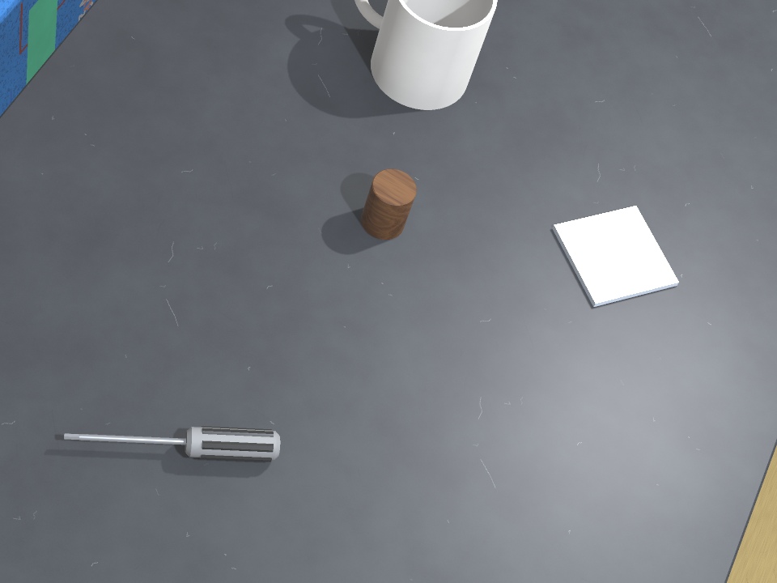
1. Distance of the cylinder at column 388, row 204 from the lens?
1.23 m.
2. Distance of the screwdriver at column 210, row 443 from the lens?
1.12 m.
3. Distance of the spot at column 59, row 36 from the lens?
1.67 m.
